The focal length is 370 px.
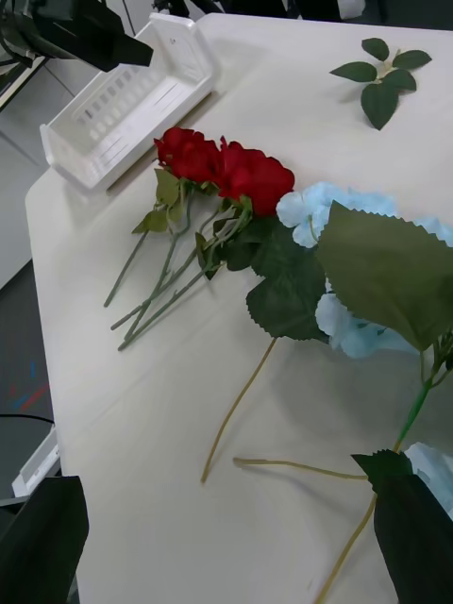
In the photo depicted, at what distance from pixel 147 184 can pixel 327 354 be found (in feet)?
1.63

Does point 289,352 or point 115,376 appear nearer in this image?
point 289,352

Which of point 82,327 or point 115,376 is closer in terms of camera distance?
point 115,376

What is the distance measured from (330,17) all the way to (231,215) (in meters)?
1.53

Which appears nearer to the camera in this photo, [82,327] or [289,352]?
[289,352]

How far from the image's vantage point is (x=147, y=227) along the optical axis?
0.59 m

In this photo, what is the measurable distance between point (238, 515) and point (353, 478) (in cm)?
10.4

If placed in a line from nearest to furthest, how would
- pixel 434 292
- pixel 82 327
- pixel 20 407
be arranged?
pixel 434 292 → pixel 82 327 → pixel 20 407

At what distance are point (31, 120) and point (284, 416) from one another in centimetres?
242.2

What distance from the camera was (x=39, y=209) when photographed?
37.05 inches

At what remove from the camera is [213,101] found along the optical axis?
0.72 metres

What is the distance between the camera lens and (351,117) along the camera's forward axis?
0.48 metres

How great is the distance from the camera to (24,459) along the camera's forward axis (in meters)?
1.71

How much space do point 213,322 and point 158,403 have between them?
112 millimetres

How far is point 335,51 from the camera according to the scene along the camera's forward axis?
579mm

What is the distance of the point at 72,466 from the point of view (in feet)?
1.46

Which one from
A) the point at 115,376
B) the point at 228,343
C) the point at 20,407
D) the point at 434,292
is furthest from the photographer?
the point at 20,407

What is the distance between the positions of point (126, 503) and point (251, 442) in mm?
153

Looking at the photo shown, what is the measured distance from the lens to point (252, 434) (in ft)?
1.13

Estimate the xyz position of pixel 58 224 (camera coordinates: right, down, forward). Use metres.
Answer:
(-0.367, -0.178, 0.828)

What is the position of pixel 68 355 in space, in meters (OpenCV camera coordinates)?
(-0.232, 0.079, 0.560)

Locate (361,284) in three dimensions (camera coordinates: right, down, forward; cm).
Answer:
(9.1, -1.2, 24.0)

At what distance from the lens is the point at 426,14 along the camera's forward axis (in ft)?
5.36
